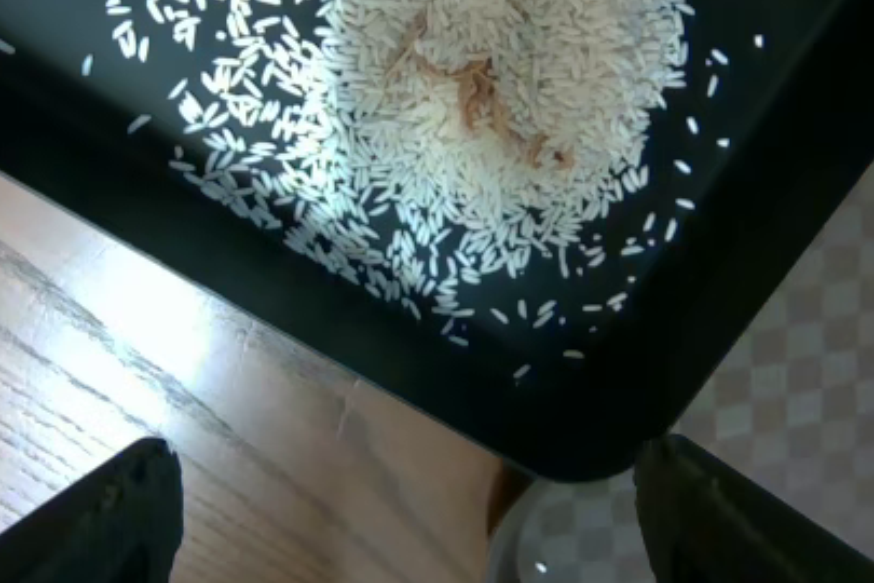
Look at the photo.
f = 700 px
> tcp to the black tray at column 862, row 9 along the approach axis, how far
13.7 cm forward.
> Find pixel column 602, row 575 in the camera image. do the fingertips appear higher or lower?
In the camera image, the fingertips appear higher than pixel column 602, row 575.
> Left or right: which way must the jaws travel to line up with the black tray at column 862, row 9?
My answer: right.
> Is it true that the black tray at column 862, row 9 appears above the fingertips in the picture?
Yes.
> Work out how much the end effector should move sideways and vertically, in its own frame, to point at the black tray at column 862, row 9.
Move 13.2 cm right and 4.0 cm up.
